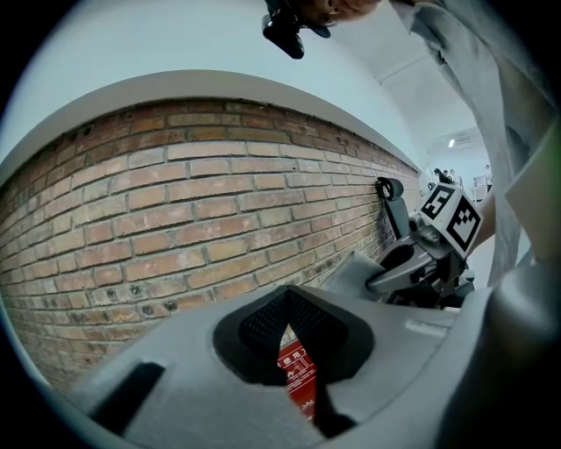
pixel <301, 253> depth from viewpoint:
0.467 metres
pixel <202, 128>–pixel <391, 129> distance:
1.412 metres
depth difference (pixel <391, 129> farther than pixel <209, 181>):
0.494 metres
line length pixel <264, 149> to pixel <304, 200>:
0.230 metres
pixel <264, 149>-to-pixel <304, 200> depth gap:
0.072 metres
